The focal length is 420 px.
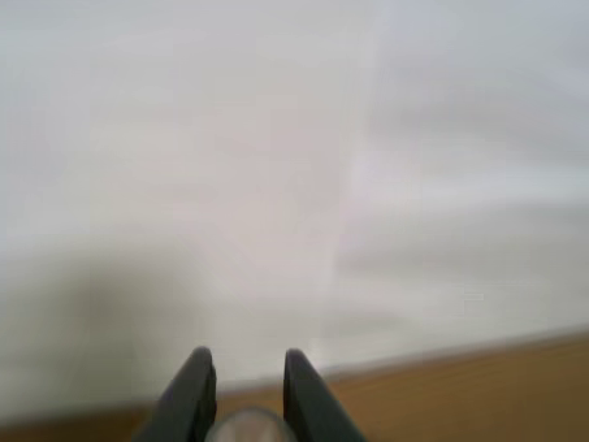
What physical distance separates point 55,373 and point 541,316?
530 millimetres

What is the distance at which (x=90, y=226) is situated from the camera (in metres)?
0.280

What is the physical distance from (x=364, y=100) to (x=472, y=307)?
290 millimetres

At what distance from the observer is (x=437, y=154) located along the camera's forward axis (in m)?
0.332

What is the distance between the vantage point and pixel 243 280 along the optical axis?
1.155 feet

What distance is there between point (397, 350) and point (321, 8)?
1.207 ft

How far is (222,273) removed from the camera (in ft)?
1.120

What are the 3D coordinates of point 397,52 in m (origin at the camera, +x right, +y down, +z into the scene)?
(0.064, -0.107, 0.275)

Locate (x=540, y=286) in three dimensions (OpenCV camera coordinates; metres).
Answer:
(0.263, 0.071, 0.485)

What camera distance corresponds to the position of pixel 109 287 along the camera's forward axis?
31.6 centimetres

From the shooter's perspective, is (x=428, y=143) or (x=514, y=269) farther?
(x=514, y=269)

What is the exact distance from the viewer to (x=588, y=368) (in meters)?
0.536

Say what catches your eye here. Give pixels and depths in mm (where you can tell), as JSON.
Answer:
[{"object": "white wall", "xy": [230, 141], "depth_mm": 275}, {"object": "tube", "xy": [252, 433]}]

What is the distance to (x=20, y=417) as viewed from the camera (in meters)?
0.381

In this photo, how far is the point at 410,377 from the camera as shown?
0.495m

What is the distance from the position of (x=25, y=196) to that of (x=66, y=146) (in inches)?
1.86

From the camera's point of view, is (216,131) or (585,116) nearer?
(216,131)

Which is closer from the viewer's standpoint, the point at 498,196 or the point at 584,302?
the point at 498,196
